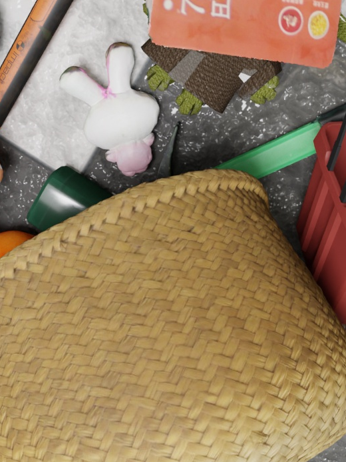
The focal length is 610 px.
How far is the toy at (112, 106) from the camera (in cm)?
58.0
